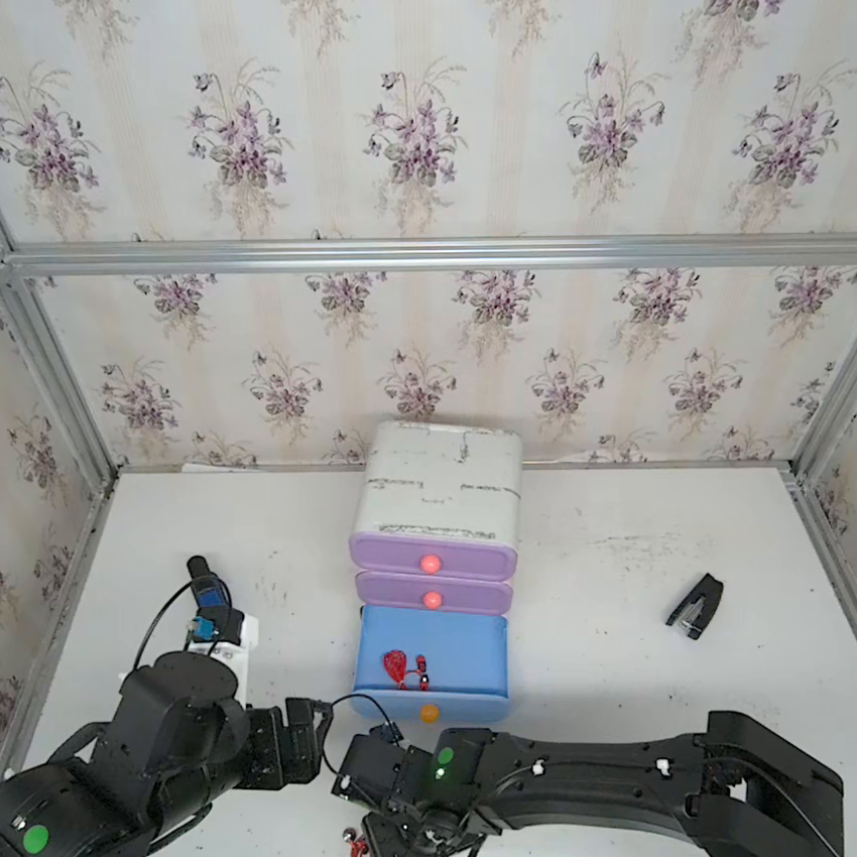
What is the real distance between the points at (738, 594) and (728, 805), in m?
0.677
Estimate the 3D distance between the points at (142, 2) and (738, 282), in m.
0.804
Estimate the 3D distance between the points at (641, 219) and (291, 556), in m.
0.677
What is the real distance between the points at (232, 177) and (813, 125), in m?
0.705
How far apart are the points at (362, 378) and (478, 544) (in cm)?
42.2
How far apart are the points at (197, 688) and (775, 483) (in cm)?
106.6
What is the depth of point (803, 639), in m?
1.029
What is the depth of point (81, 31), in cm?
78.9
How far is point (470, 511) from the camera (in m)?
0.890
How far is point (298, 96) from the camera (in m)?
0.845
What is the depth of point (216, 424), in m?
1.201
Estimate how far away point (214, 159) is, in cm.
89.8
